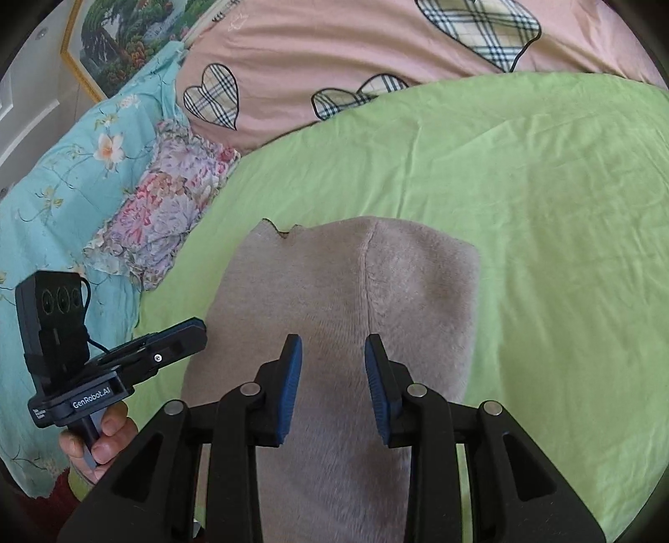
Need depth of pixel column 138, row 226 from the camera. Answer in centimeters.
roughly 47.1 centimeters
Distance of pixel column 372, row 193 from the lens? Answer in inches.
roughly 11.8 inches
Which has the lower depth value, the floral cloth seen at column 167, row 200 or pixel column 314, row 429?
pixel column 314, row 429
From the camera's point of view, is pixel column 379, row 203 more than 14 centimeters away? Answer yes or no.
yes
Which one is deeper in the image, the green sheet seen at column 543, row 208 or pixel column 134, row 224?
pixel column 134, row 224
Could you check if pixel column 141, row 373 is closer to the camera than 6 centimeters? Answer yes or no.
no
